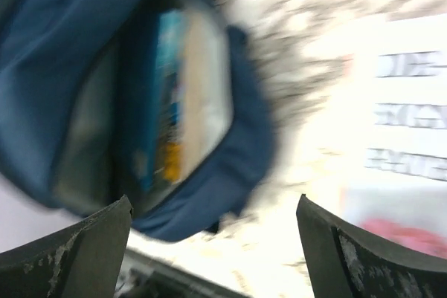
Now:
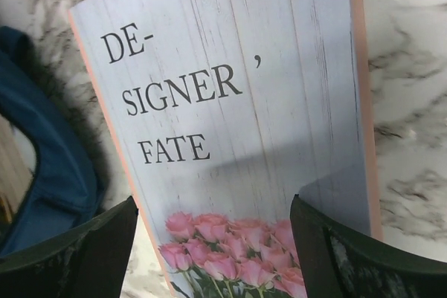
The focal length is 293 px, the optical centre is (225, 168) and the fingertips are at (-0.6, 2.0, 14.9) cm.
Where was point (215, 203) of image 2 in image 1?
[438, 223]
